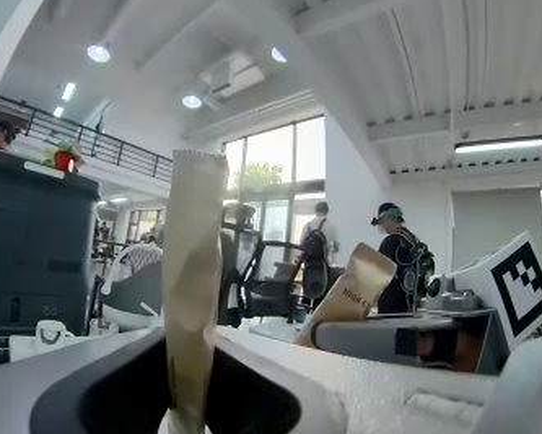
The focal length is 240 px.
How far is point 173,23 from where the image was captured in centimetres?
397.7

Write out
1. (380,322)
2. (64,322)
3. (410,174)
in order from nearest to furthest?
(380,322) < (64,322) < (410,174)

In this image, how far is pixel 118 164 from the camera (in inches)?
205.56

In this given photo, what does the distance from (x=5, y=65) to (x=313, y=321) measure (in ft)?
3.031

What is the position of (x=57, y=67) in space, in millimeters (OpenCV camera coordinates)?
(-4586, -3538, 3573)

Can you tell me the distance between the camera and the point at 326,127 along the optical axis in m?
5.548

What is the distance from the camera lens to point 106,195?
5.433 meters

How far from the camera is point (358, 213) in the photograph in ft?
16.628

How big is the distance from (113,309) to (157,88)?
658.5 cm

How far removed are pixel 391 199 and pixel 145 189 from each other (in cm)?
577.4

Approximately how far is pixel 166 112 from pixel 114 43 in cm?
242.1

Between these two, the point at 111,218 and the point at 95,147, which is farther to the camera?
the point at 111,218

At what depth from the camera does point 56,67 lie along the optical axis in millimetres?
3548

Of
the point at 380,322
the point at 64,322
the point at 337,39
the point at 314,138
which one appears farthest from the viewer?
the point at 314,138

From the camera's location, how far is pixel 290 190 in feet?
20.096

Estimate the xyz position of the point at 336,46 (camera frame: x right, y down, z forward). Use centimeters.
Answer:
(65.8, -144.7, 196.2)

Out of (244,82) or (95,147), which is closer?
(95,147)

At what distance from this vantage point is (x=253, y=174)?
21.999ft

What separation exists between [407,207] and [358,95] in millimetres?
2767

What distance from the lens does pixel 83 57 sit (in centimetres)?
391.7

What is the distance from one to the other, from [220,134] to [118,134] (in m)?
2.976

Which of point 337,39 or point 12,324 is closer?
point 12,324

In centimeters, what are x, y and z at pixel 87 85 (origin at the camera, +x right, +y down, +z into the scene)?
(-418.6, -325.9, 426.4)
